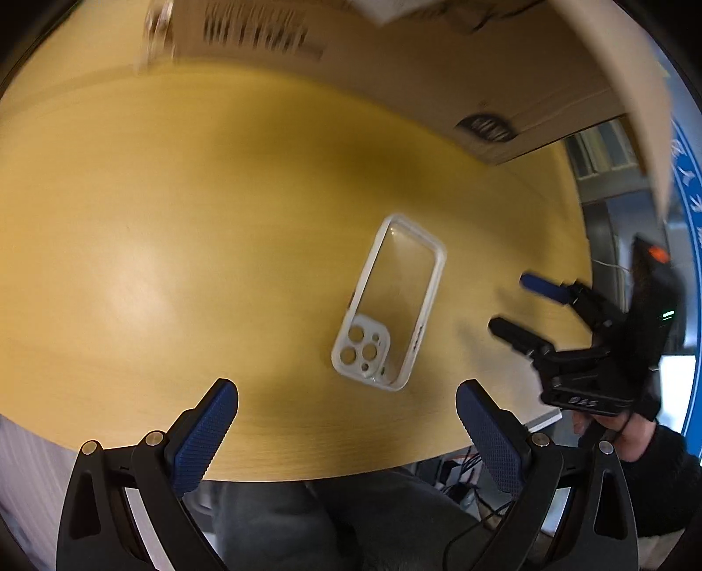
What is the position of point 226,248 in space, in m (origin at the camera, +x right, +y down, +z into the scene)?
(-0.091, -0.038, 0.186)

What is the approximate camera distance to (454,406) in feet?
0.856

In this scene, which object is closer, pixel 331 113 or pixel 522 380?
pixel 331 113

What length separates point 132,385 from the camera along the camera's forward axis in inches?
5.89

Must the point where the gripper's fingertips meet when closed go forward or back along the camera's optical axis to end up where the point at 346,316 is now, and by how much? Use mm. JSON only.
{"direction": "forward", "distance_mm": 88}

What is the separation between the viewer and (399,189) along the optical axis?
0.811ft

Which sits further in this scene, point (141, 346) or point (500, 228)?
point (500, 228)

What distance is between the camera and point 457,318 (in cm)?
26.6

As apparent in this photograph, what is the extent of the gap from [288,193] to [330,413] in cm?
18.4

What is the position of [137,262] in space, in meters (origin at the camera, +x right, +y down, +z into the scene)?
(-0.160, -0.028, 0.157)

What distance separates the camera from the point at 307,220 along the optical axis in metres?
0.211

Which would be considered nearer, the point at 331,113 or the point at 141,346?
the point at 141,346

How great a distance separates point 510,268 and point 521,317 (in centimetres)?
7.1

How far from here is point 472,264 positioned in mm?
279

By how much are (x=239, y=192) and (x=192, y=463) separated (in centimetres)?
19.0

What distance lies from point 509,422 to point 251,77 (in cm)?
33.0

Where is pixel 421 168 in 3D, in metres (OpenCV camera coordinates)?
(0.079, -0.141, 0.260)

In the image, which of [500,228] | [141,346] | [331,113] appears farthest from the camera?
[500,228]

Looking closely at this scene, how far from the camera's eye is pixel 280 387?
0.642 feet

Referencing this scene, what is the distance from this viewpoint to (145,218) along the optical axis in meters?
0.160

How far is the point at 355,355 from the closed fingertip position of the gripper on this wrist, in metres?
0.090

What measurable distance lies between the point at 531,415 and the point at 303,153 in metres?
0.472

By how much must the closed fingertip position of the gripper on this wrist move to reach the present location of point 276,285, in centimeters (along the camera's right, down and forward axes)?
(-5.4, -4.5, 6.9)

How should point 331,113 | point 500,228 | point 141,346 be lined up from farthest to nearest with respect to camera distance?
point 500,228 > point 331,113 > point 141,346

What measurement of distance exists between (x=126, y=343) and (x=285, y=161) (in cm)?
19.7

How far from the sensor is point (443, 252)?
26.3cm

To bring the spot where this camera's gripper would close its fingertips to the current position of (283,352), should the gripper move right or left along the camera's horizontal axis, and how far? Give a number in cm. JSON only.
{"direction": "left", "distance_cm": 4.9}
